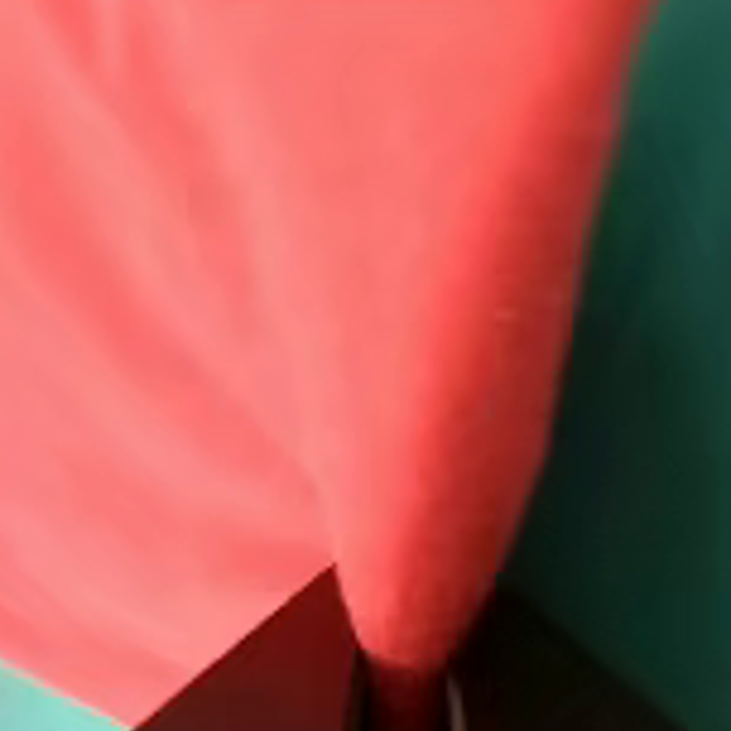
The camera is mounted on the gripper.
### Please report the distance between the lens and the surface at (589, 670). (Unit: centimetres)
It's 11.8 centimetres away.

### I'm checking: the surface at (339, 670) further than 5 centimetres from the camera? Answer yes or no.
Yes

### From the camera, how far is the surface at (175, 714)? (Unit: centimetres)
It's 10.9 centimetres away.

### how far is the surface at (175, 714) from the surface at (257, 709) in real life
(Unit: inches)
Just about 0.3 inches.

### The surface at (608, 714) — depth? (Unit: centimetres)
Looks like 10.8 centimetres.

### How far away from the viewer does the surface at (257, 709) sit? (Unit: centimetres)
11.0 centimetres.

